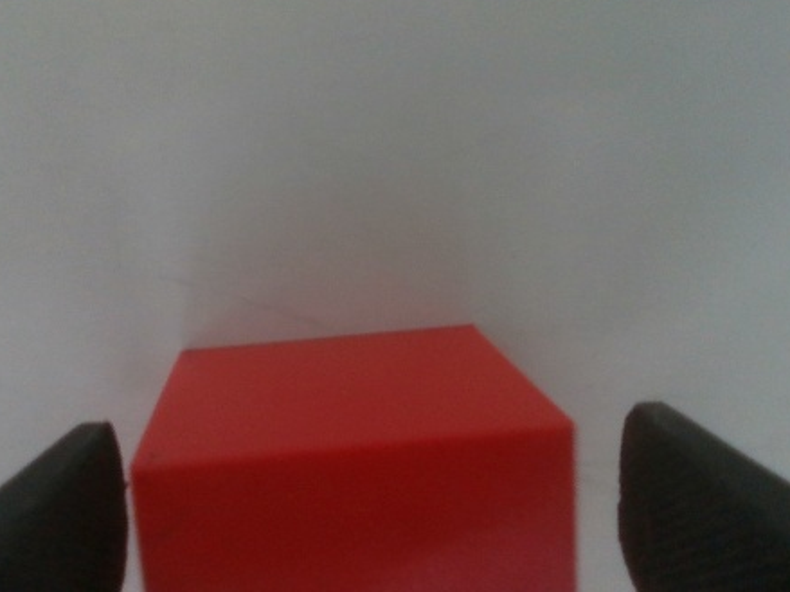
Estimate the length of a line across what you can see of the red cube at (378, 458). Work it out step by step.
Physical size ≈ 5.6 cm
Endpoints: (135, 458), (574, 458)
Apparent size = 574 − 135 = 439 px
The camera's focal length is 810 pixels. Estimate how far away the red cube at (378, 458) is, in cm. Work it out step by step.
Distance = focal length × physical size ÷ apparent size = 810 × 5.6 ÷ 439 = 10.3 cm
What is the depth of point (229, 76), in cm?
13.8
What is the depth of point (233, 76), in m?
0.14
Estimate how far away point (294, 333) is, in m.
0.15
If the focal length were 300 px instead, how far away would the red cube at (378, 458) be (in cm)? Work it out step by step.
Distance = focal length × physical size ÷ apparent size = 300 × 5.6 ÷ 439 = 3.8 cm
